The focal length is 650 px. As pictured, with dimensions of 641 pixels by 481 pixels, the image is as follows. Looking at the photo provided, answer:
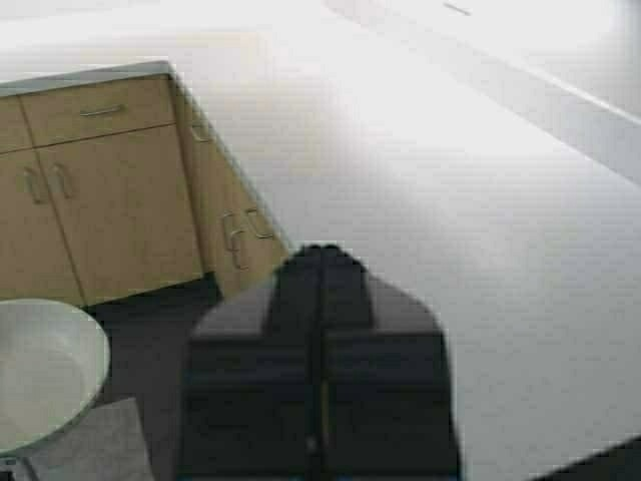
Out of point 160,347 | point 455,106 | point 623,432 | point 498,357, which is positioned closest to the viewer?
point 623,432

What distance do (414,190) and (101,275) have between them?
4.167ft

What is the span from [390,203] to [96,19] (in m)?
1.475

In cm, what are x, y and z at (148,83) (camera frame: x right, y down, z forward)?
(-53.8, -38.1, 172.9)

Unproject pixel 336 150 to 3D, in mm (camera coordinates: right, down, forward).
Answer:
(-23, -139, 1207)

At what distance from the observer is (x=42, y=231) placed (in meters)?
1.831

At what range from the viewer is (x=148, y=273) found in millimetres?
2031

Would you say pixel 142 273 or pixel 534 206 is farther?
pixel 142 273

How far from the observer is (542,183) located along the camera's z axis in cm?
107.4

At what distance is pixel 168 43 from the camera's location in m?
1.769

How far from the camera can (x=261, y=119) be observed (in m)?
1.340

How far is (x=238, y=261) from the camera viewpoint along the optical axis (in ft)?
4.811

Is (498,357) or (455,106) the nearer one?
(498,357)

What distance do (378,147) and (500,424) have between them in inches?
26.14

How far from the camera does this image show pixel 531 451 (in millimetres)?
621

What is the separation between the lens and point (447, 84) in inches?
57.71

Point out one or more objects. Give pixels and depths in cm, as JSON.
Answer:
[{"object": "counter", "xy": [470, 210], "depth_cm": 101.2}]

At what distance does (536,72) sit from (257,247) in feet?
2.002
